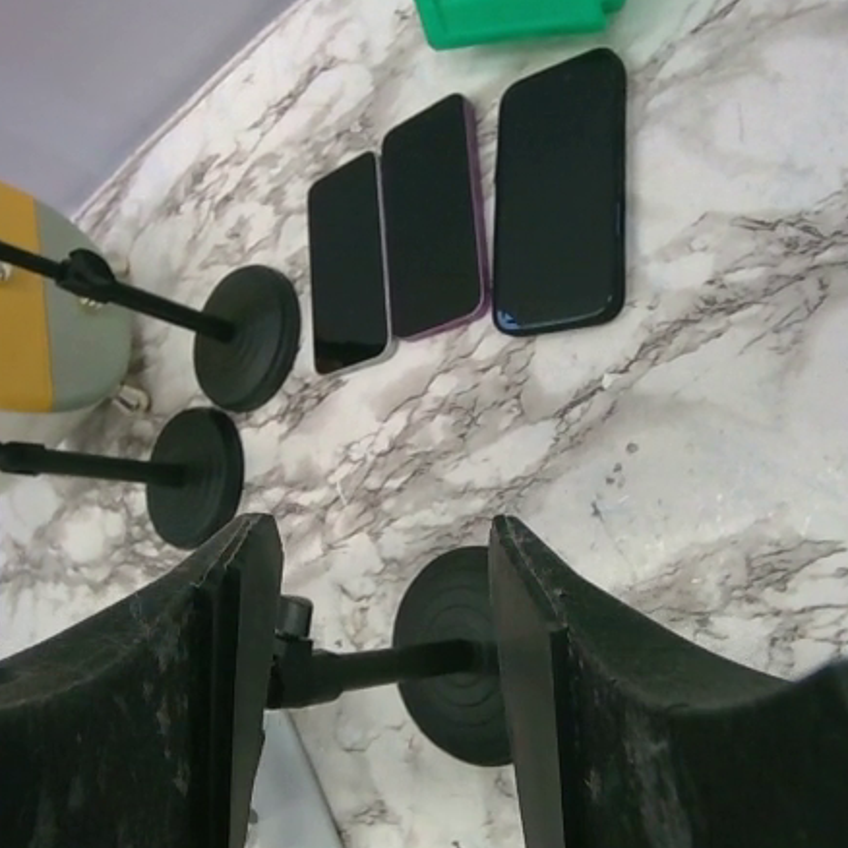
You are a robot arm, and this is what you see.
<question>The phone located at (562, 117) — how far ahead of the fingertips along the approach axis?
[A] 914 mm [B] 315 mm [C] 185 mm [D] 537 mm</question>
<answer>B</answer>
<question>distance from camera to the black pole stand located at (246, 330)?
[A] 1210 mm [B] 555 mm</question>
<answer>B</answer>
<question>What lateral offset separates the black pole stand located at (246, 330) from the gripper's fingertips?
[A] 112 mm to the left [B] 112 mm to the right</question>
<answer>A</answer>
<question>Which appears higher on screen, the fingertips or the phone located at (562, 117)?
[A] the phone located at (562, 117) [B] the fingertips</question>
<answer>A</answer>
